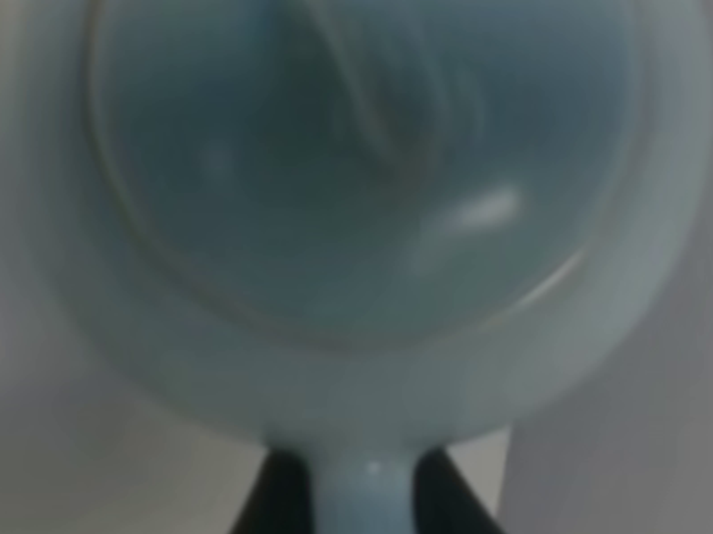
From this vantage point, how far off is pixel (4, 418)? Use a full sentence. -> Seen from the camera, pixel (4, 418) lies at a depth of 8.2 inches.
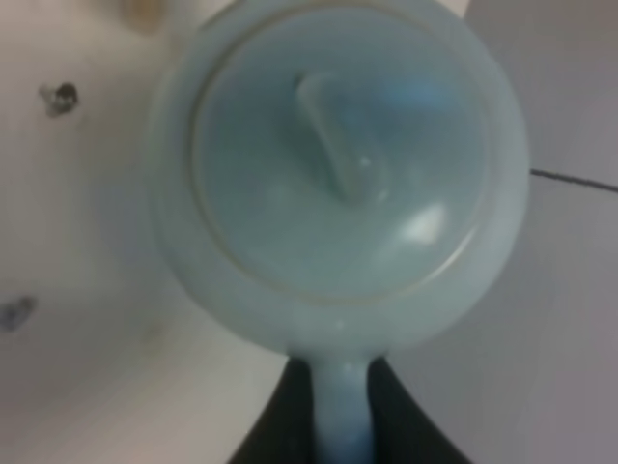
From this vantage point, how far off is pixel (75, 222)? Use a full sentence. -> Seen from the camera, pixel (75, 222) lies at a depth of 8.0 inches.
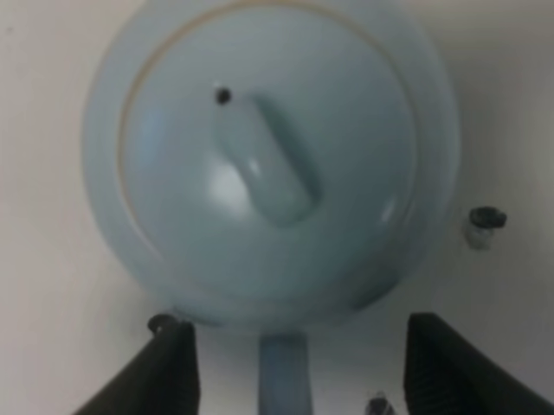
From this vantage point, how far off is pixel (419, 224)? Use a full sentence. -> Seen from the camera, pixel (419, 224) lies at a depth of 5.9 inches.
